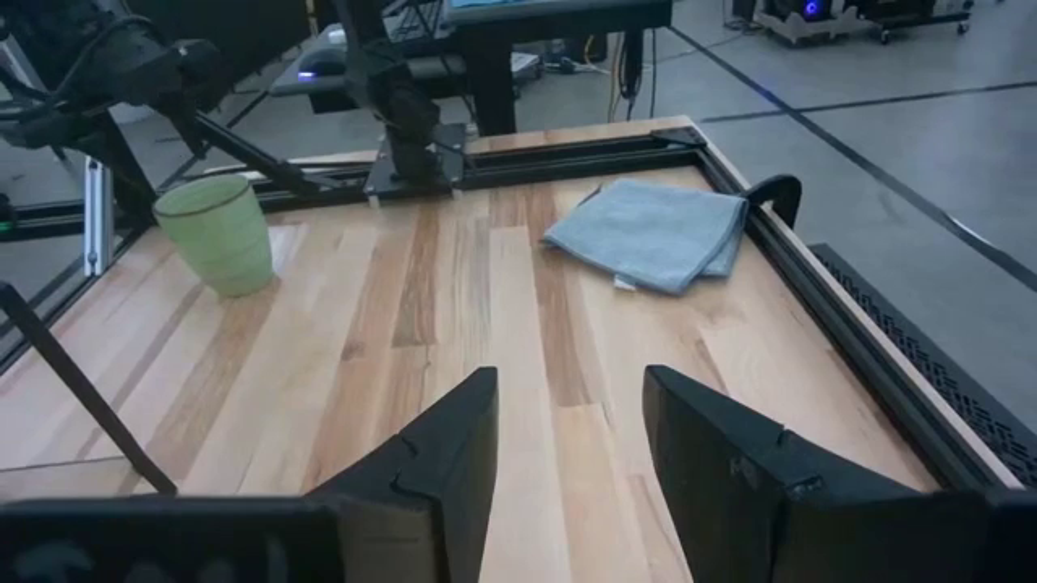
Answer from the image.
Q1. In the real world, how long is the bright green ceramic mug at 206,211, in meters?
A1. 0.120

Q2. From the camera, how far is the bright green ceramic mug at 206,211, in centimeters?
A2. 47.6

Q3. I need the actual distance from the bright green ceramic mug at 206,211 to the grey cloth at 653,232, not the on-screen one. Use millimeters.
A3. 426

